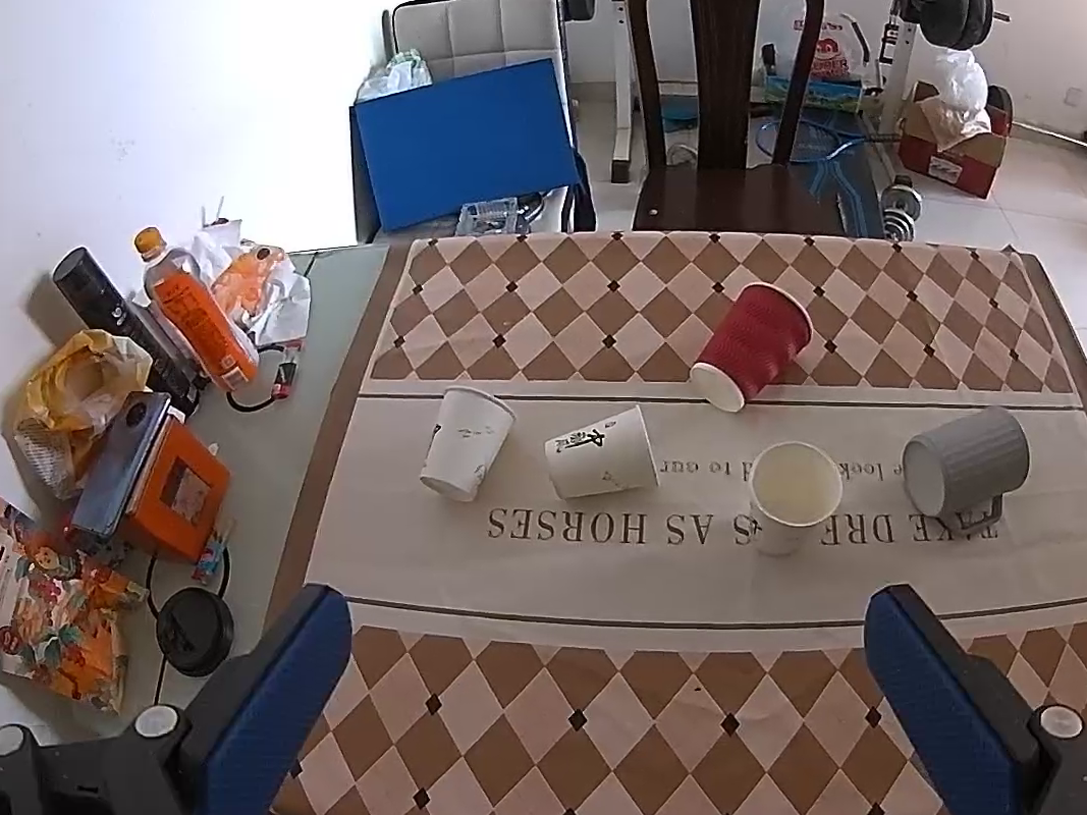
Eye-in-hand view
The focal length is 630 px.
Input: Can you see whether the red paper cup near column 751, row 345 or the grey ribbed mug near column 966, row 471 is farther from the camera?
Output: red paper cup
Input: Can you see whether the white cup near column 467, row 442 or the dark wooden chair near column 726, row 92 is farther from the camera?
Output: dark wooden chair
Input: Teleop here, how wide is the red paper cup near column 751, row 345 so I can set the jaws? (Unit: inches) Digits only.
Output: 3.0
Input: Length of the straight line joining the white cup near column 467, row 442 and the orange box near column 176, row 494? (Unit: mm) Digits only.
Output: 314
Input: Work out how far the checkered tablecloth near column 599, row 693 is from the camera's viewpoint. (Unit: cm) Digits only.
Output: 47.1
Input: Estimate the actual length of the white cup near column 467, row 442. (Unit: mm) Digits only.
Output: 98
